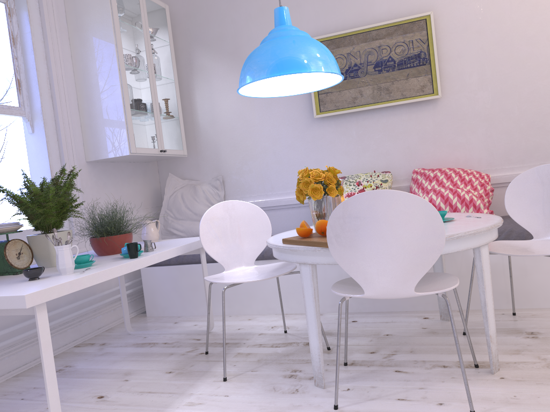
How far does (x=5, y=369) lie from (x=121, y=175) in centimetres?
170

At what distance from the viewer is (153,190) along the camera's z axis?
431cm

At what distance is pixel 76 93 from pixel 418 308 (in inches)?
111

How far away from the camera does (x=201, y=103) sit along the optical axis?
4.21m

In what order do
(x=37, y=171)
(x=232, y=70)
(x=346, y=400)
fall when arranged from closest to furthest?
1. (x=346, y=400)
2. (x=37, y=171)
3. (x=232, y=70)

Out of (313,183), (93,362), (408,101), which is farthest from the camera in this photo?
(408,101)

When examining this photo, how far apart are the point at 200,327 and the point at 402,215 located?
1.97 meters

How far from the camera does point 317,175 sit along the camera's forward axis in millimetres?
2257

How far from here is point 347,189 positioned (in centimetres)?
350

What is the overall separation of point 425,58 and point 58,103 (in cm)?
265

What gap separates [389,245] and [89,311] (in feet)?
8.18

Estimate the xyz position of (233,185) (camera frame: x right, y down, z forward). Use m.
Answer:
(-0.36, -0.18, 4.18)

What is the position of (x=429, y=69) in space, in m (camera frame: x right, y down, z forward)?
(1.14, -1.01, 3.52)

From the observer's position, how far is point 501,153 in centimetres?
346

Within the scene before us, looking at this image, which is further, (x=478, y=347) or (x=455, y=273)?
(x=455, y=273)

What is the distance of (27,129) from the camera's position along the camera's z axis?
325 centimetres

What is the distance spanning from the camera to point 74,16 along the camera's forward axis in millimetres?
3444

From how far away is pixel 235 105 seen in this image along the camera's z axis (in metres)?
4.11

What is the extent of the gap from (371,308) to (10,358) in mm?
2204

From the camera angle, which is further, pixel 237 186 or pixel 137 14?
pixel 237 186

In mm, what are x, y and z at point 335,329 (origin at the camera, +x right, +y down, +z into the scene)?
(361, 740, 2846)

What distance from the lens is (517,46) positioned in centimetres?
338

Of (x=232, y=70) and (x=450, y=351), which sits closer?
(x=450, y=351)
